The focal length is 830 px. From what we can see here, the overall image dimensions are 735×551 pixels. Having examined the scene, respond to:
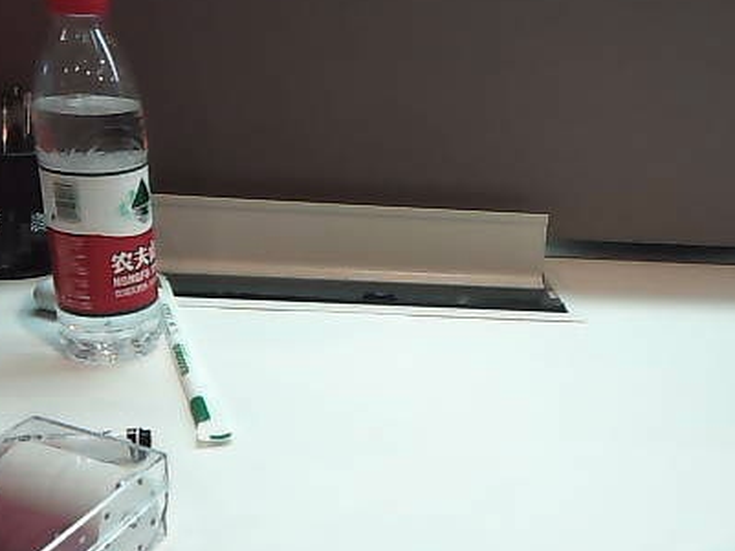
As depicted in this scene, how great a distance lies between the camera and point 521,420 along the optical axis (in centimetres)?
48.7

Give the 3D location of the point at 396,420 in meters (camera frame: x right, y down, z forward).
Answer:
(0.017, 0.085, 0.480)

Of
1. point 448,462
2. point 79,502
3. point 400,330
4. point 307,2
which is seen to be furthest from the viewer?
point 307,2

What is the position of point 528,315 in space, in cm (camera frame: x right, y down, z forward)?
(12.6, 3.1, 64.2)

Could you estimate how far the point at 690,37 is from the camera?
686mm

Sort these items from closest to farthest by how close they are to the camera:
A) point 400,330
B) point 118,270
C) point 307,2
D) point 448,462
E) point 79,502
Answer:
point 79,502 < point 448,462 < point 118,270 < point 400,330 < point 307,2

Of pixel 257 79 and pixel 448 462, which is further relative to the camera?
pixel 257 79

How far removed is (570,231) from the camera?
2.478 feet

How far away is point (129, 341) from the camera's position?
1.753 ft

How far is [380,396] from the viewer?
509 mm

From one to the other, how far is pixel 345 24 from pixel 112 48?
0.24 metres

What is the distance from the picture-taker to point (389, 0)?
26.34 inches

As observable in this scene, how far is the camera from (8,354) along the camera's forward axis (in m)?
0.54

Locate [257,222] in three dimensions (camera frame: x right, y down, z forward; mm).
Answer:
(-93, -45, 716)

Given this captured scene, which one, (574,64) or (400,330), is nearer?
(400,330)

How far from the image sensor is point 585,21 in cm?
67.8

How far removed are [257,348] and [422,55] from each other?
11.20 inches

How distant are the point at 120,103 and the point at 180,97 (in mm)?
224

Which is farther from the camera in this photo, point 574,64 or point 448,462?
point 574,64

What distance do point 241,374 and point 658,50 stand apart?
1.428 ft

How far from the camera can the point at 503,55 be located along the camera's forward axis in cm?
68.8

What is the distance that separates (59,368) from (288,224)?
0.822 feet

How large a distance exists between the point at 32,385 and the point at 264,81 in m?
0.32
